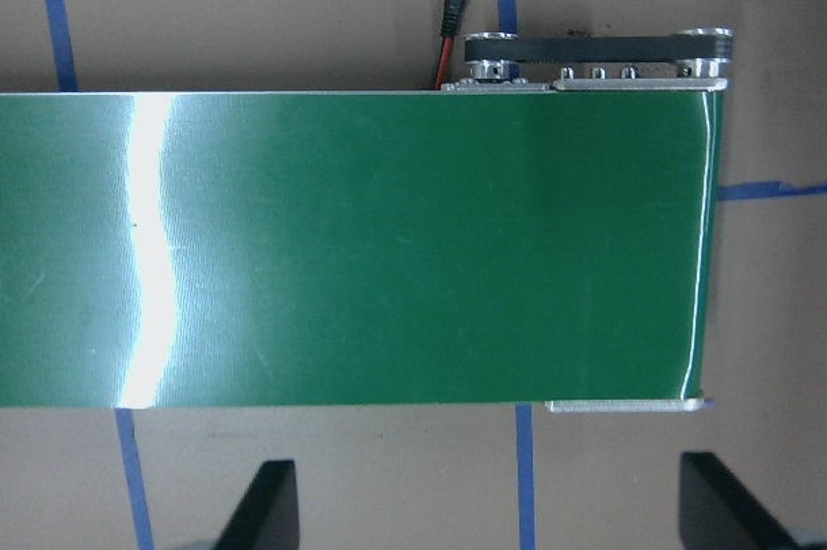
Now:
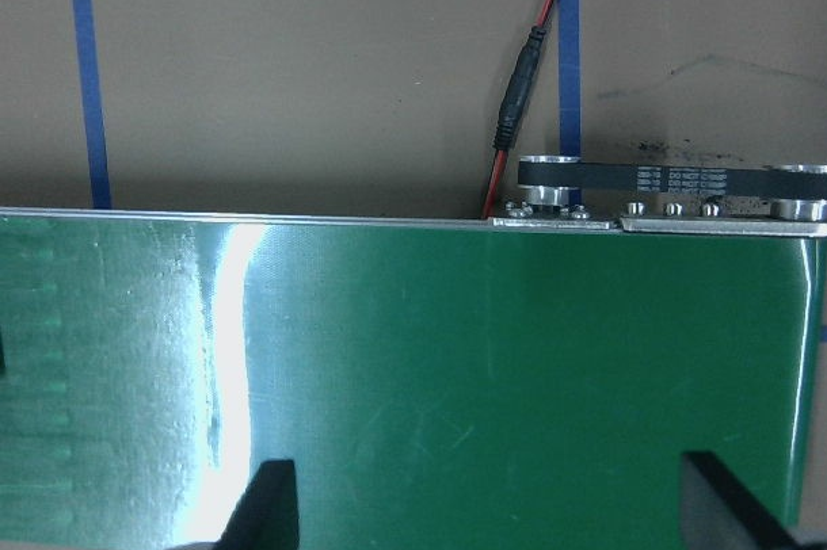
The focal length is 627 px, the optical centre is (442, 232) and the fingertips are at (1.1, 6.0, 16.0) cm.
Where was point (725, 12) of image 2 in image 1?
out of view
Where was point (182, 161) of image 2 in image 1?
[146, 54]
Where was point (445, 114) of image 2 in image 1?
[395, 6]
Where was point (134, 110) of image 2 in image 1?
[97, 7]
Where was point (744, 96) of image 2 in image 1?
out of view
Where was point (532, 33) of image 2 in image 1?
out of view
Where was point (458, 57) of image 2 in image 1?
out of view
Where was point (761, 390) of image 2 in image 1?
[672, 222]
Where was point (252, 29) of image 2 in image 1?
out of view
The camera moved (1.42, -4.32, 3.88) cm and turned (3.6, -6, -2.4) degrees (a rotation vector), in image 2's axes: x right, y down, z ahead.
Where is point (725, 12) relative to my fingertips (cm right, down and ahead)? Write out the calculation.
In image 1: out of view, so can't triangulate
Estimated depth ~ 29.2 cm
Right of the camera = (x - centre x) * depth / focal length = (725 - 442) * 29.2 / 627 = 13.2 cm
Down from the camera = (y - centre y) * depth / focal length = (12 - 232) * 29.2 / 627 = -10.2 cm
Offset = (right, down, depth) - fingertips = (13.2, -10.2, 29.2) - (1.1, 6.0, 16.0) = (12.1, -16.2, 13.2) cm
Between the fingers? no
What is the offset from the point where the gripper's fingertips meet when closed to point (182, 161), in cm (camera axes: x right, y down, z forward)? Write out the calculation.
In image 1: (146, 54)
Lens distortion: small
With the camera's turn undone = (146, 54) rotated by (-3.6, 6, 2.4) degrees = (233, 92)
Disparity in y = 92 - 161 = -69 px
Pixels from centre = 92 - 232 = -140 px
Depth = (focal length * move down - pixels from centre * move ahead) / disparity = (627 * (-4.32) - (-140) * 3.88) / (-69) = (-2708.64 - (-543.2)) / (-69) = -2165.44 / (-69) = 31.4 cm
Right of the camera = (x - centre x) * depth / focal length = (182 - 442) * 31.4 / 627 = -13.0 cm
Down from the camera = (y - centre y) * depth / focal length = (161 - 232) * 31.4 / 627 = -3.6 cm
Offset = (right, down, depth) - fingertips = (-13.0, -3.6, 31.4) - (1.1, 6.0, 16.0) = (-14.1, -9.6, 15.4) cm
Between the fingers? no
